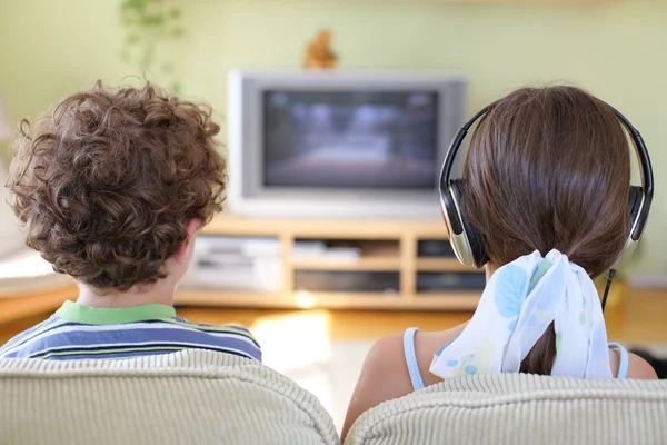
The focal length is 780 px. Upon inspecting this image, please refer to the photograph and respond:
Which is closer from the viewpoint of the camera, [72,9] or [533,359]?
[533,359]

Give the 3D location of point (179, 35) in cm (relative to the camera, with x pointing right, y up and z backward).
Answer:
(-75, 92, -382)

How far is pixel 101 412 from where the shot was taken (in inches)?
24.6

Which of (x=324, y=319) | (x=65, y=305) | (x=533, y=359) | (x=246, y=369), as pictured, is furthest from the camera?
(x=324, y=319)

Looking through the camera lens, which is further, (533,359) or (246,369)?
(533,359)

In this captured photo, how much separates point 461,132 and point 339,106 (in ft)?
8.45

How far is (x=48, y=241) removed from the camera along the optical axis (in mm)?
1046

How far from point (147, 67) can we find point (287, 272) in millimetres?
1255

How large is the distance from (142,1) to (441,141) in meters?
1.58

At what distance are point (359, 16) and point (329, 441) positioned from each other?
3.37m

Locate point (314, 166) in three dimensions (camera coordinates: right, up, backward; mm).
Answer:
(-90, 260, -3619)

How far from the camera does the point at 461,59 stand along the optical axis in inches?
152

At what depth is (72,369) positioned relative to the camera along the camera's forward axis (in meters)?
0.64

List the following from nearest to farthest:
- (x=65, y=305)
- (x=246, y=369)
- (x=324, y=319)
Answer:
(x=246, y=369)
(x=65, y=305)
(x=324, y=319)

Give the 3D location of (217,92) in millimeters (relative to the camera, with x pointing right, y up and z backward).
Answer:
(-579, 646, -3893)

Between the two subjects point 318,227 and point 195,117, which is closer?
point 195,117

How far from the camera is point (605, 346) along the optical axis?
2.73 ft

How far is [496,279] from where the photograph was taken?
0.84 m

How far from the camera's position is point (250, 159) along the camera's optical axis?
3.60m

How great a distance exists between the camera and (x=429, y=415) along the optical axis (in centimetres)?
64

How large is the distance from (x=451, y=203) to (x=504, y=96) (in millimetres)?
145

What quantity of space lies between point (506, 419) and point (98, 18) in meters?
3.69

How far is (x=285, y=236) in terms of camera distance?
11.5 feet
